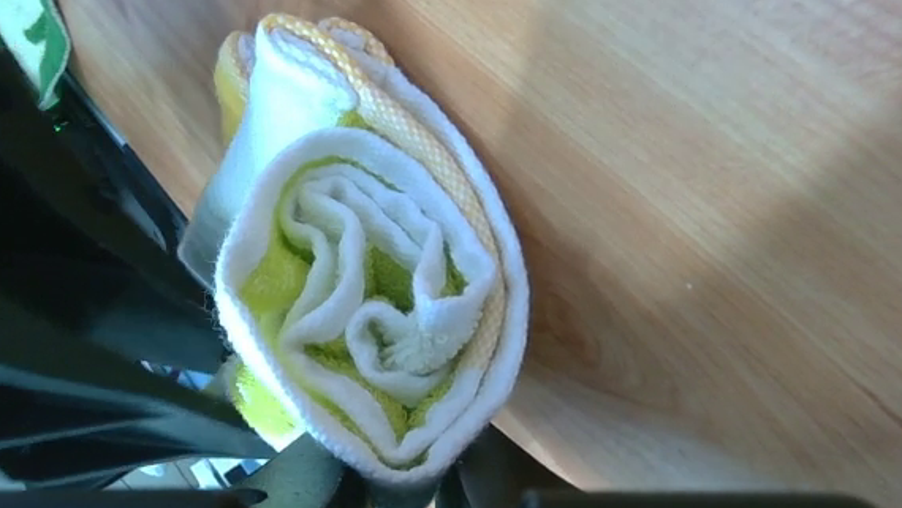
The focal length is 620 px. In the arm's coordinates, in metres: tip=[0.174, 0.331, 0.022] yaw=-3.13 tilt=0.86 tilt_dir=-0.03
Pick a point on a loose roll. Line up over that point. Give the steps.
Loose roll: at (372, 301)
Spot straight below the gripper: (445, 355)
Gap right in the picture ≈ 0.008 m (measured parallel to the ground, though from here the point appears left of the landing spot)
Gap up in the picture ≈ 0.046 m
Picture right, in the arm's axes = (cos(yaw), sin(yaw)) = (cos(-3.13), sin(-3.13)) = (-1.000, -0.012)
Picture up, in the arm's axes = (-sin(yaw), cos(yaw)) = (0.012, -1.000)
Move = gap right * picture right + gap up * picture up = 0.008 * (-1.000, -0.012) + 0.046 * (0.012, -1.000) = (-0.007, -0.046) m
Target = tip + move = (0.174, 0.331) + (-0.007, -0.046) = (0.167, 0.285) m
Length of the move = sqrt((-0.007)^2 + (-0.046)^2) = 0.047 m
Lined up to begin with (within 0.02 m)? 0.047 >= 0.02, so no
